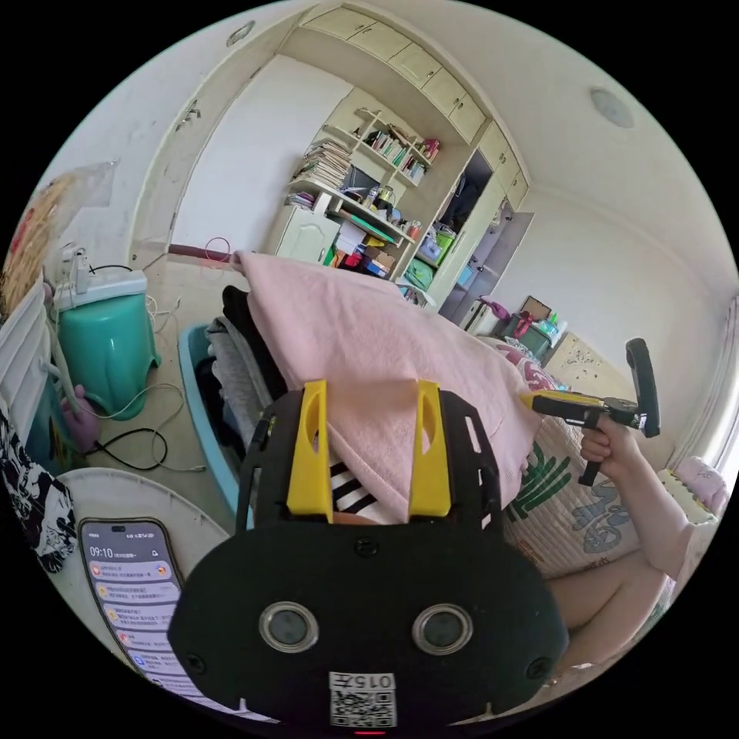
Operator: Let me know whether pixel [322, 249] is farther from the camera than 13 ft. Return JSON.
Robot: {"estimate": false}
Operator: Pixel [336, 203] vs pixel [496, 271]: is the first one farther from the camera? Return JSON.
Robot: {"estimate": false}
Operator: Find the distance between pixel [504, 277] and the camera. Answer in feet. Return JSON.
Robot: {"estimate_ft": 8.4}
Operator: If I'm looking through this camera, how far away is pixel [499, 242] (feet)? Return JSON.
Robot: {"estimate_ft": 8.3}
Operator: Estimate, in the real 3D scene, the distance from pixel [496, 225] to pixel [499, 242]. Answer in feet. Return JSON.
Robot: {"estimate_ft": 0.9}
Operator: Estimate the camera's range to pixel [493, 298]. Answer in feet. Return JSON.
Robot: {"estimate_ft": 8.9}
